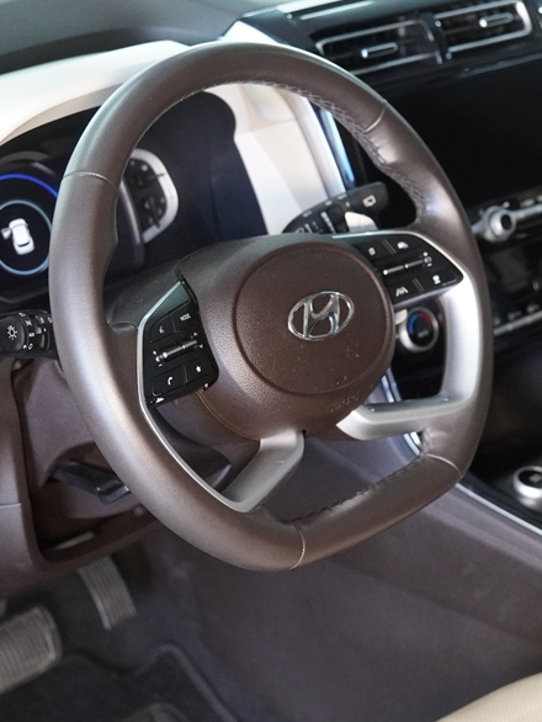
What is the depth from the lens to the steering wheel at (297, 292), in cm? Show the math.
Edge pixels: (271, 44), (271, 572)
True size parallel to the image plane ≈ 37.1 cm
Size in pixels = 572 - 44 = 528 px
Focal length ≈ 1580 px
Distance from the camera = focal length * true size / size in pixels = 1580 * 37.1 / 528 = 111.0 cm
